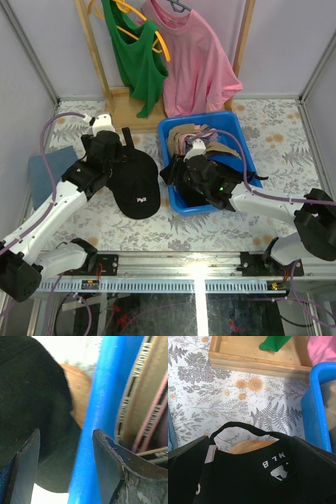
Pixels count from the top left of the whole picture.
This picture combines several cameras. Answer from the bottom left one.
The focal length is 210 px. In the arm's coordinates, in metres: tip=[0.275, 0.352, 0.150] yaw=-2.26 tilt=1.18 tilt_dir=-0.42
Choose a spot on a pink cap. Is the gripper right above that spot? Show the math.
Pink cap: pixel (166, 385)
Going straight down, the gripper lands at: (78, 436)
Offset right in the image ≈ 0.070 m
Offset up in the image ≈ 0.025 m
Image right, in the arm's axes = (cos(yaw), sin(yaw)) = (cos(-2.26), sin(-2.26)) = (-0.636, -0.772)
Image up, in the arm's axes = (-sin(yaw), cos(yaw)) = (0.772, -0.636)
Move = offset right * image right + offset up * image up = 0.070 * (-0.636, -0.772) + 0.025 * (0.772, -0.636) = (-0.025, -0.070) m
Target = tip + move = (0.275, 0.352) + (-0.025, -0.070) = (0.250, 0.282) m
Distance to move = sqrt((-0.025)^2 + (-0.070)^2) = 0.074 m
Lined up (within 0.02 m)? 0.074 >= 0.02, so no
